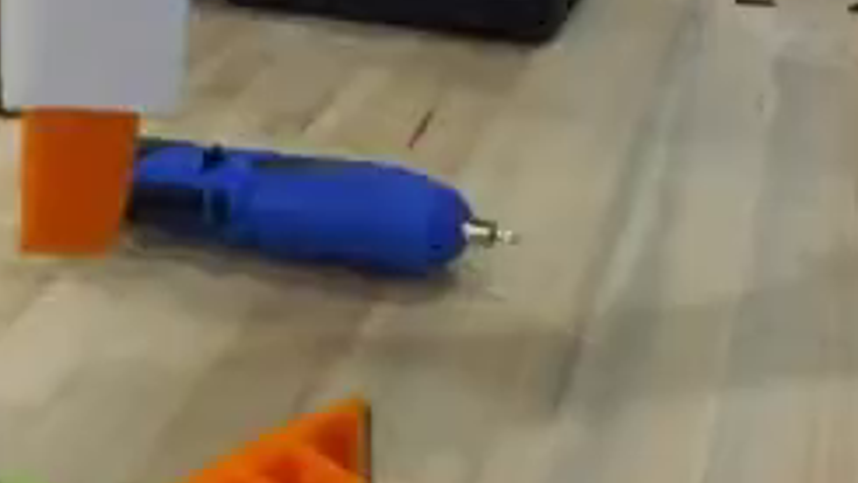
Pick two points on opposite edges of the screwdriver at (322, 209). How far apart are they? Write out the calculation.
True size ≈ 4.4 cm
Endpoints: (315, 261), (330, 160)
Size in pixels = √((330 − 315)² + (261 − 160)²) = 102 px
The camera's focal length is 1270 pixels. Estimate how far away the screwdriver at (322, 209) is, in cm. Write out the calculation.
Depth = focal length × true size / size in pixels = 1270 × 4.4 / 102 = 54.8 cm
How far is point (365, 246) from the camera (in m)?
0.541
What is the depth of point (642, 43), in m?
0.795
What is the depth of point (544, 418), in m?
0.477
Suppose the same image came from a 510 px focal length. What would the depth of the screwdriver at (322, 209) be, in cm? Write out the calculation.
Depth = focal length × true size / size in pixels = 510 × 4.4 / 102 = 22.0 cm
